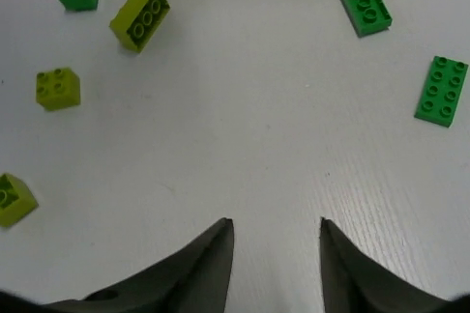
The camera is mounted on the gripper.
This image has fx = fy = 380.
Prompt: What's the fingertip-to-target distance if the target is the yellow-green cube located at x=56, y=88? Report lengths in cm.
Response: 31.2 cm

